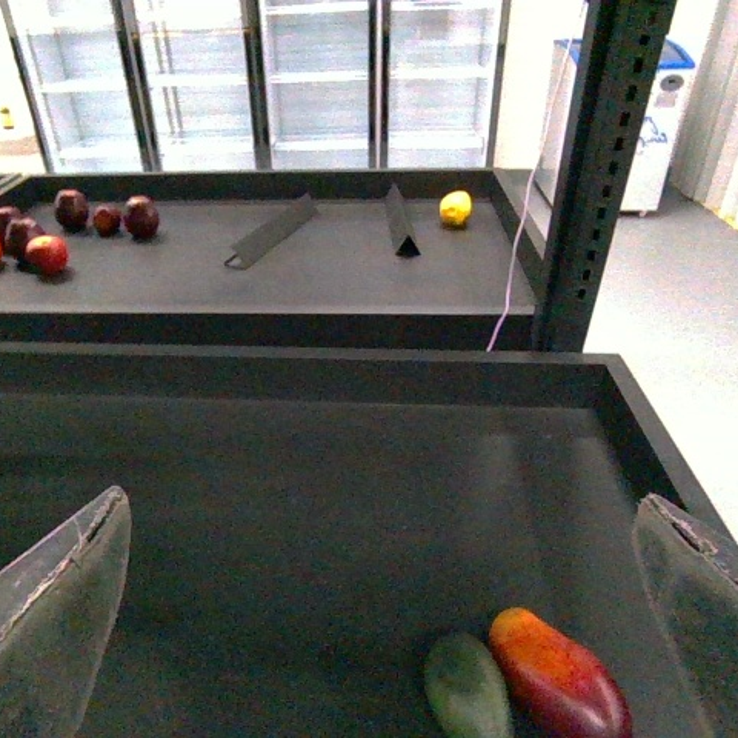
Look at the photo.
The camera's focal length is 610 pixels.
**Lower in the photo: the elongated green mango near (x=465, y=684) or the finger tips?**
The elongated green mango near (x=465, y=684)

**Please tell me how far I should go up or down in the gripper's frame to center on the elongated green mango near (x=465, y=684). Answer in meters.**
Down 0.350m

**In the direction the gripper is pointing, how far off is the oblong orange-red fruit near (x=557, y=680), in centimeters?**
20.1cm

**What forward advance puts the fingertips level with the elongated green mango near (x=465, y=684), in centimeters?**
19.7cm

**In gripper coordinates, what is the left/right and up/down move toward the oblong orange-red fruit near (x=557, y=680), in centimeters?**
Right 15.9cm, down 35.0cm

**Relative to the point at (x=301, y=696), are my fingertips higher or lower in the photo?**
Higher

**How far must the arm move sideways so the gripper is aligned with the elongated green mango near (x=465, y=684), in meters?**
Right 0.090m

